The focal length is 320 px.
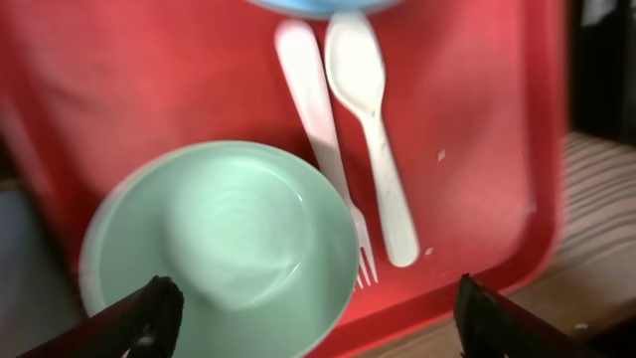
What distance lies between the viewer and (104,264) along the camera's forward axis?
138mm

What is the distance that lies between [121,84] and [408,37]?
0.159 metres

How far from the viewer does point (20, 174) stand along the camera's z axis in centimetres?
15.1

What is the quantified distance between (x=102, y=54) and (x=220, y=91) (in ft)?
0.187

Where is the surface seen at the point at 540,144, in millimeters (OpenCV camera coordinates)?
(152, -24, 220)

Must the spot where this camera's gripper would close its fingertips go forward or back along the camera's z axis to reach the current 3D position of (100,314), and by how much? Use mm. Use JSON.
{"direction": "back", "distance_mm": 26}

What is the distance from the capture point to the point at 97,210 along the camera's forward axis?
0.559 feet

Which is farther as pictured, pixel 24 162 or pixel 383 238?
pixel 383 238

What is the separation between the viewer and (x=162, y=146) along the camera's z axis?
171 mm

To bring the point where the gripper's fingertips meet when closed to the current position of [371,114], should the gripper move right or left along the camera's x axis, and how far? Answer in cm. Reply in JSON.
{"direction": "right", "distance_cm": 3.1}

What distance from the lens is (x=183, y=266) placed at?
185 millimetres

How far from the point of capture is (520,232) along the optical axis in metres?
0.241

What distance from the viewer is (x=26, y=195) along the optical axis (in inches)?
6.11

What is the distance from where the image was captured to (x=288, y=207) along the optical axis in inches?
7.52

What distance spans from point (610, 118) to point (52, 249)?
333mm

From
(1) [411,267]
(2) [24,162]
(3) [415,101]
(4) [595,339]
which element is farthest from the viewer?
(4) [595,339]

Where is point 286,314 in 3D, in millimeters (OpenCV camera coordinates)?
(-18, 76, 183)

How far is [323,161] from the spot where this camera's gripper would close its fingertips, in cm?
9.9

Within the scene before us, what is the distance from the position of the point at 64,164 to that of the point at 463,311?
189 mm

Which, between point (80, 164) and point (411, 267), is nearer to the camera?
point (80, 164)

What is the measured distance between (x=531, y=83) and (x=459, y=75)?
0.052 m

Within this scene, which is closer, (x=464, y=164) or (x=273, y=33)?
(x=273, y=33)

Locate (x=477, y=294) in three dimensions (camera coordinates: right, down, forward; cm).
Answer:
(4.1, 2.9, 8.2)

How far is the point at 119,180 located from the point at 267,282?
102 millimetres

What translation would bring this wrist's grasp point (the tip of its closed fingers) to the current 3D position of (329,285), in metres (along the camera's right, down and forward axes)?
(0.007, 0.022, 0.075)

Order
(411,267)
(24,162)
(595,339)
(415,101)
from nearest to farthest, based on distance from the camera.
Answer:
(24,162)
(415,101)
(411,267)
(595,339)

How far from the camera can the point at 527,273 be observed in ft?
0.762
